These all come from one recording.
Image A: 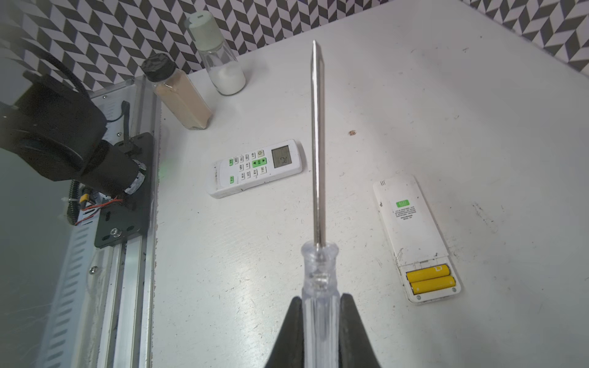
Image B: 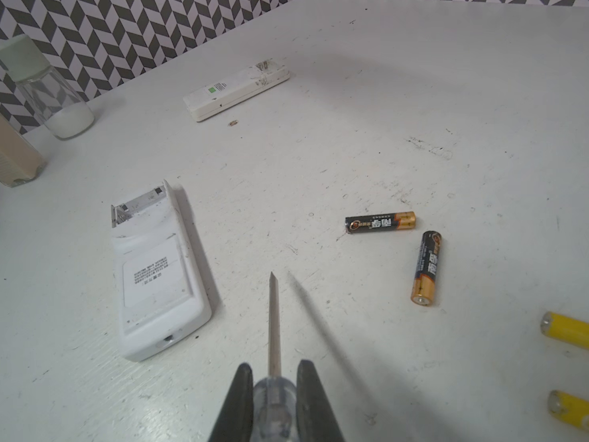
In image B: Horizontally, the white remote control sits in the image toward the left.
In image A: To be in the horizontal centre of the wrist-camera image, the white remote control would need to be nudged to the left.
